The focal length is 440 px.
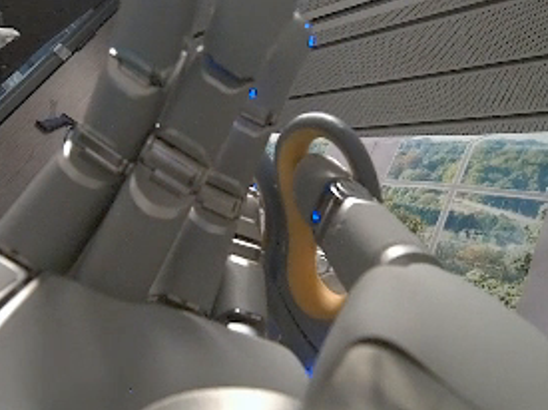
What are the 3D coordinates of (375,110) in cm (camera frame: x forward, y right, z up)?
(180.6, 39.6, 35.0)

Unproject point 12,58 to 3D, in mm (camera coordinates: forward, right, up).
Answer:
(1729, -1079, 557)

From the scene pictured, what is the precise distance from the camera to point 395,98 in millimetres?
1715

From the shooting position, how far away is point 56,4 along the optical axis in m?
1.847

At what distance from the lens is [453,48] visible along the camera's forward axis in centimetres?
145.0

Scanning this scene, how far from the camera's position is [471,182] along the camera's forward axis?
25.21 inches

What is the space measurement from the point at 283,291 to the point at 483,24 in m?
1.418

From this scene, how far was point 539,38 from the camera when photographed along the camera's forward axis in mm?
1306

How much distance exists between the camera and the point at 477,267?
57.2 centimetres

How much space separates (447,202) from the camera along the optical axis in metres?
0.645

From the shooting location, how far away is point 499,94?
149.4 cm

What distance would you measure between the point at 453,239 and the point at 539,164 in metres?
0.138

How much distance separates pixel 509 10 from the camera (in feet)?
4.240

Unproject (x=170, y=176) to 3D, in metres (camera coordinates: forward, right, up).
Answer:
(0.086, -0.021, 0.005)
